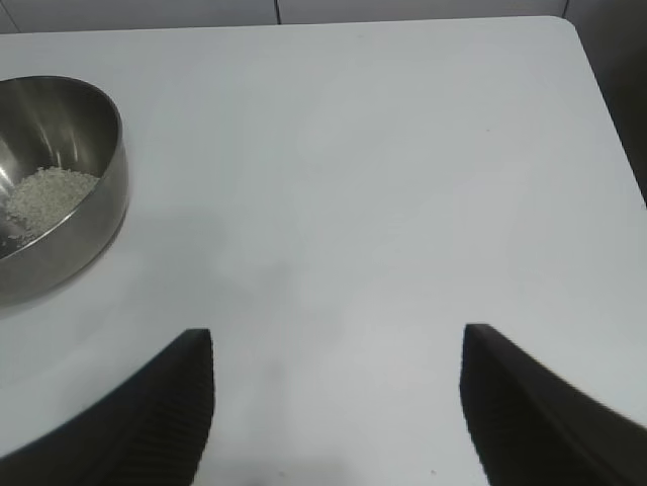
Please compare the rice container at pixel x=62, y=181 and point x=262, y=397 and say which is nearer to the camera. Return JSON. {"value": "point x=262, y=397"}
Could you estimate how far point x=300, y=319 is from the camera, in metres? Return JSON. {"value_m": 0.369}
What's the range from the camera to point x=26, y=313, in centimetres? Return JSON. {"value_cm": 37.9}
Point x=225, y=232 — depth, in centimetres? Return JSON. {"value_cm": 42.5}
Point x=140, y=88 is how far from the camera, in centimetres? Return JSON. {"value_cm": 56.1}
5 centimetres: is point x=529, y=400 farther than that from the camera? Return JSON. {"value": true}
